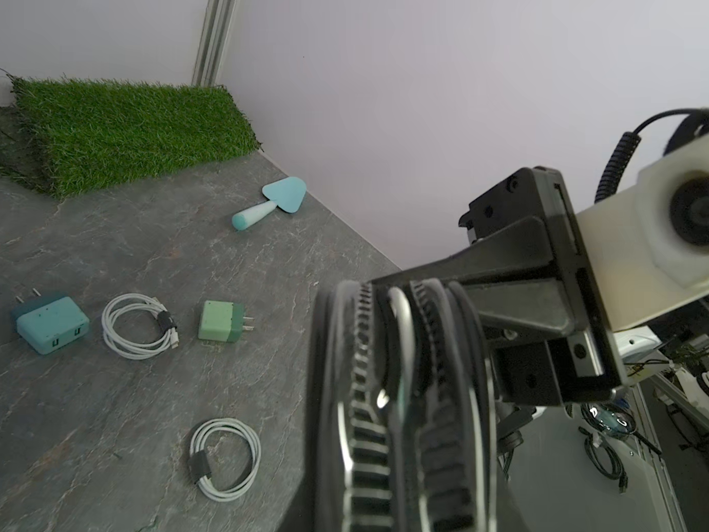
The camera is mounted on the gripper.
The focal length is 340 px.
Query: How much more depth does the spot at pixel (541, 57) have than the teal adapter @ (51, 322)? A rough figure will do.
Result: 0.15 m
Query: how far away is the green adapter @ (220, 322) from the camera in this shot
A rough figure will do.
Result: 0.44 m
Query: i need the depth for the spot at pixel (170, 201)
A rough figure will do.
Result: 0.56 m
